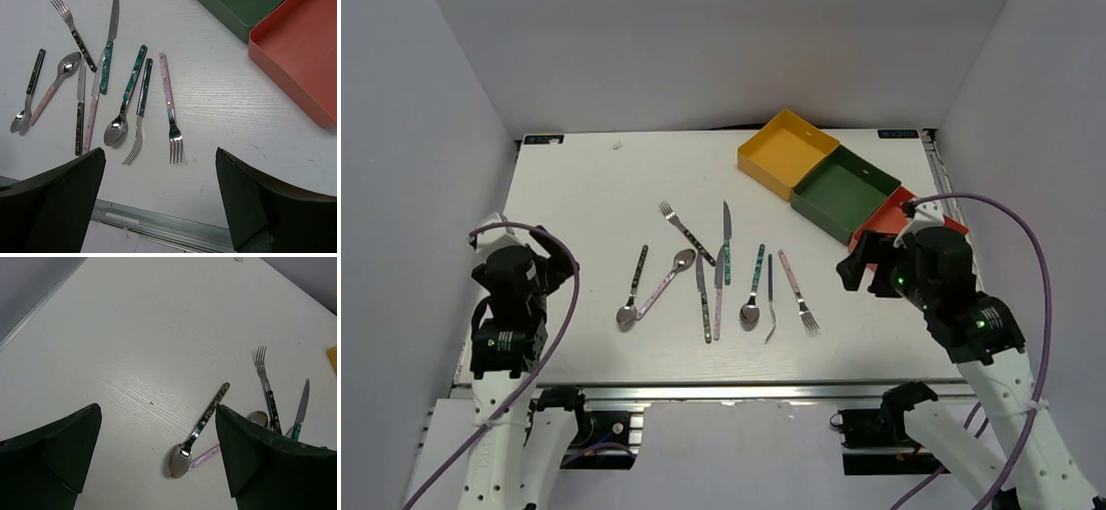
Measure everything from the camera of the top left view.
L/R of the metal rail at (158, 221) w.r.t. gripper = left
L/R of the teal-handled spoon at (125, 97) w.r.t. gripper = left
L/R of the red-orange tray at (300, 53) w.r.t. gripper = right
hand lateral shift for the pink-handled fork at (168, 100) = right by 5 mm
